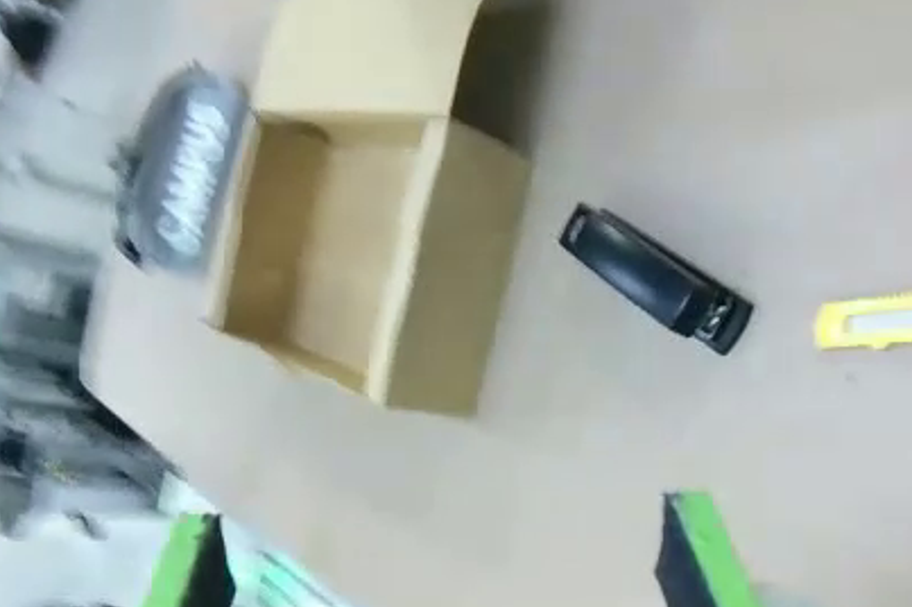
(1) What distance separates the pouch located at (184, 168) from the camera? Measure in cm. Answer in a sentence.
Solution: From the viewpoint of this photo, the pouch located at (184, 168) is 86 cm away.
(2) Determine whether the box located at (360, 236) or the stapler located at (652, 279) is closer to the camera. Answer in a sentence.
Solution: Of the two, the box located at (360, 236) and the stapler located at (652, 279), the one nearest the camera is the stapler.
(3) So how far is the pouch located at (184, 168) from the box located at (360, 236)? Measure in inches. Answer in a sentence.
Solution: The pouch located at (184, 168) and the box located at (360, 236) sit about 11 in from each other.
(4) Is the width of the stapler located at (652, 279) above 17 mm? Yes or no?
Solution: Yes.
